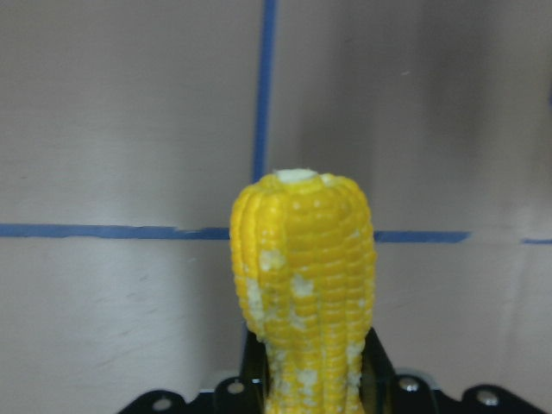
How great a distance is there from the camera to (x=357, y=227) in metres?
0.122

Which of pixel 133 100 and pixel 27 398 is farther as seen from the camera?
pixel 27 398

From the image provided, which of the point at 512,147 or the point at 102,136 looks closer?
the point at 102,136

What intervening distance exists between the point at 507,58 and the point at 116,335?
1.243ft

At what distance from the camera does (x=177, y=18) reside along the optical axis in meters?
0.280

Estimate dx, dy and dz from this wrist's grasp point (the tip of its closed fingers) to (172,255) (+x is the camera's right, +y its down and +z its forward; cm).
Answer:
(-9.5, -2.1, 15.3)

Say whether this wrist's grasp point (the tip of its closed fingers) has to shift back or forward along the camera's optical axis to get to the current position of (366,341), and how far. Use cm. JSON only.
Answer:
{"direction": "back", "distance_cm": 2.4}

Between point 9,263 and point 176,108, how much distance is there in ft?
0.562

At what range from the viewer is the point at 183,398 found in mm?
108

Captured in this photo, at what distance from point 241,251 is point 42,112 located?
0.771 feet

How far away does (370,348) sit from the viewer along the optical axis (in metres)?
0.133

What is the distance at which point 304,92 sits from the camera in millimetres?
300

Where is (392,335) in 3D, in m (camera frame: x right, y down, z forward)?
(0.100, 0.111, 0.349)

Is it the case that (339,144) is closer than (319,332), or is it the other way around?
(319,332)

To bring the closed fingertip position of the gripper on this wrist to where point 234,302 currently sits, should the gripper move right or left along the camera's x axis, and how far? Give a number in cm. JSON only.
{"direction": "left", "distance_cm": 4.8}

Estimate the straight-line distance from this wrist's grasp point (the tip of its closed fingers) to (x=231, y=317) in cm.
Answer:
17.9

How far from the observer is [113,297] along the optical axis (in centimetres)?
31.3

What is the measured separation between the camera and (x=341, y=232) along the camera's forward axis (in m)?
0.118

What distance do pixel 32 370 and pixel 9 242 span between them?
10.6 centimetres

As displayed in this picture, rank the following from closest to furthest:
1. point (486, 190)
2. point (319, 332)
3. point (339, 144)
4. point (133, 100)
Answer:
point (319, 332) < point (133, 100) < point (339, 144) < point (486, 190)

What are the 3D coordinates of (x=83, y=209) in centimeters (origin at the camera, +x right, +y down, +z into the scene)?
(-14.5, 0.0, 29.8)

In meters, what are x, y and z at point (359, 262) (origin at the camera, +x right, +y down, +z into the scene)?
(0.025, 0.016, 0.122)

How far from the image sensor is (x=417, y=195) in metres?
0.327

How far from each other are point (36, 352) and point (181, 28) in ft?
0.893

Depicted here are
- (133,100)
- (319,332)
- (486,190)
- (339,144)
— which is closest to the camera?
(319,332)

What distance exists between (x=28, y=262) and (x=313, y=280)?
0.889 ft

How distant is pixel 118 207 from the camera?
301mm
